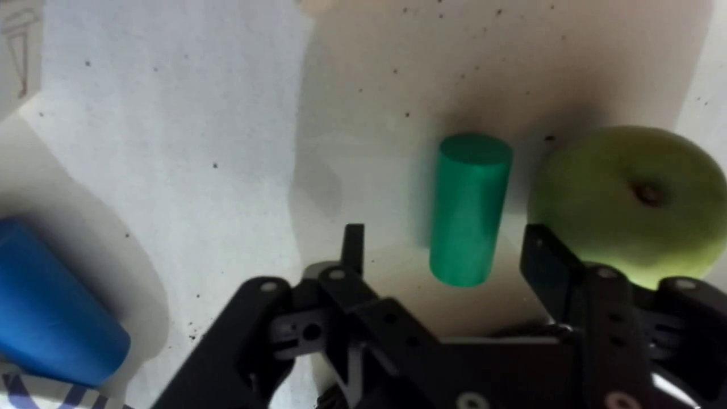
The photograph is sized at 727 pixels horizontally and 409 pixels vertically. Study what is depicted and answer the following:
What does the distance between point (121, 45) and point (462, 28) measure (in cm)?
11.2

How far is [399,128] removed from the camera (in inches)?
6.47

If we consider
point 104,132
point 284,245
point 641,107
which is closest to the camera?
point 104,132

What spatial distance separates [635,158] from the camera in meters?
0.146

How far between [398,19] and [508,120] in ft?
0.218

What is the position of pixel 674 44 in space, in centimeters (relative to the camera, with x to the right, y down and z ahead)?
(13.5, -7.1, 18.3)

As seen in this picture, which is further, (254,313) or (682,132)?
(682,132)

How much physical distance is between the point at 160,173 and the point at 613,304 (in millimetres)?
144

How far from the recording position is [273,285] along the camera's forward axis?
115 millimetres

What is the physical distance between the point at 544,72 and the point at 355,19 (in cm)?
8.4

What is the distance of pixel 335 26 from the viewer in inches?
5.45

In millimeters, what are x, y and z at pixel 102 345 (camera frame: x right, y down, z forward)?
(-96, 50, 151)

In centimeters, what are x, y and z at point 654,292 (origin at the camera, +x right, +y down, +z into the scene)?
(8.4, 2.5, 12.2)

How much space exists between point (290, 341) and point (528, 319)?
0.620 ft

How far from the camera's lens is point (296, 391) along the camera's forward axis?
225 millimetres

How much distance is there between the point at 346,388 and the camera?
0.108 meters

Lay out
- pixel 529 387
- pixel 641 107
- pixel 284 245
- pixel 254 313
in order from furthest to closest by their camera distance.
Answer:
pixel 641 107 > pixel 284 245 > pixel 254 313 > pixel 529 387

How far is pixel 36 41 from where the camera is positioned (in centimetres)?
11.4

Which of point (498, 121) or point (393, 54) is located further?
point (498, 121)

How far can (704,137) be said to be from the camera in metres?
0.220

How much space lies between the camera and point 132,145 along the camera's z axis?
0.455 ft

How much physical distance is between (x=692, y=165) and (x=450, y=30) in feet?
0.311

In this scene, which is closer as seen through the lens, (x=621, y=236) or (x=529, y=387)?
(x=529, y=387)
